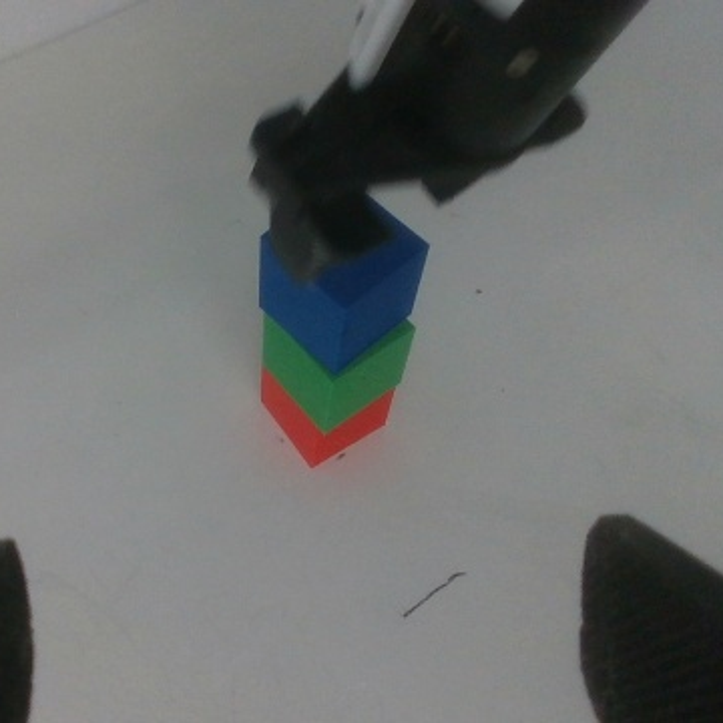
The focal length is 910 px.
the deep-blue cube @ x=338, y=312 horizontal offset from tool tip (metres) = right: 0.018
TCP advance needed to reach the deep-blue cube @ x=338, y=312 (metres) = 0.240
